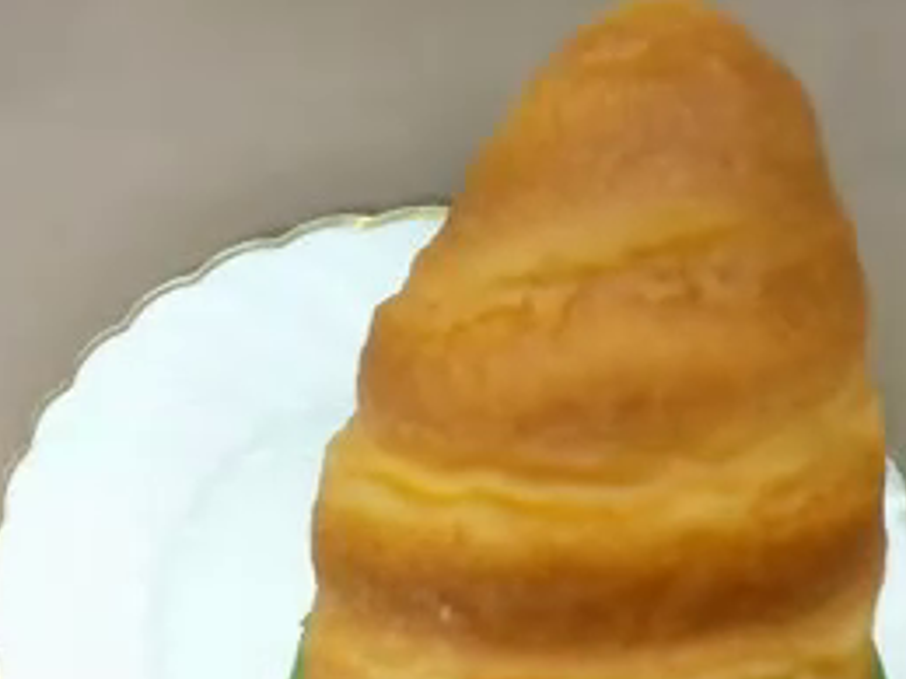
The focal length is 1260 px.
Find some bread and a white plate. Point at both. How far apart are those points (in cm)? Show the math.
Bread: pixel (603, 530), depth ≈ 10.4 cm
White plate: pixel (152, 551), depth ≈ 27.7 cm
Offset across the image ≈ 9.8 cm
Depth offset = 27.7 − 10.4 = 17.3 cm
Straight-line distance = √(offset across the image² + depth offset²) = √(9.8² + 17.3²) = 19.9 cm
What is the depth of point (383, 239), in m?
0.250
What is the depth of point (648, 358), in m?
0.104
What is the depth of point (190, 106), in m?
0.260
